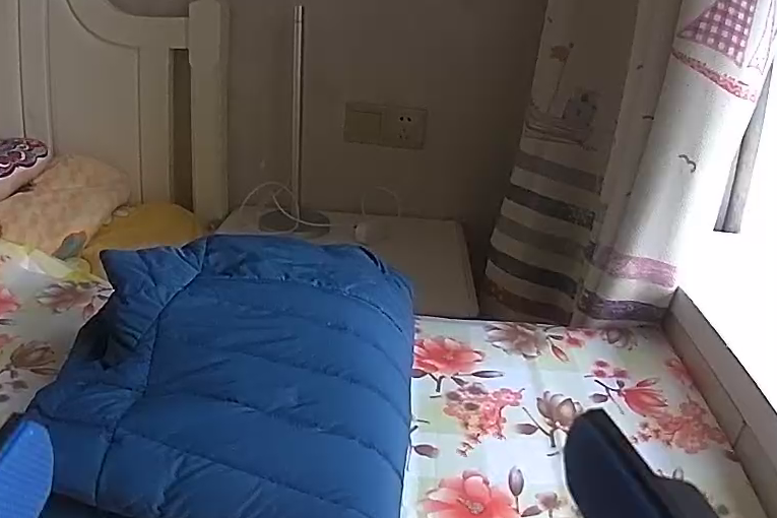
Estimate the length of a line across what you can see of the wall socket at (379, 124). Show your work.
Real size ≈ 17.4 cm
Opposite edges: (344, 121), (426, 128)
Apparent size = √((426 − 344)² + (128 − 121)²) = 82 px
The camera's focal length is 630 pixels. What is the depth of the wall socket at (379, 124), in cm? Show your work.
Distance = focal length × real size / apparent size = 630 × 17.4 / 82 = 133.7 cm
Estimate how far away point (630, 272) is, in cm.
62.6
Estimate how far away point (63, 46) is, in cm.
131.6
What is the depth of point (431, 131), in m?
1.29
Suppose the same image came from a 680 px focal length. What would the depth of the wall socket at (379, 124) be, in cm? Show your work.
Distance = focal length × real size / apparent size = 680 × 17.4 / 82 = 144.3 cm
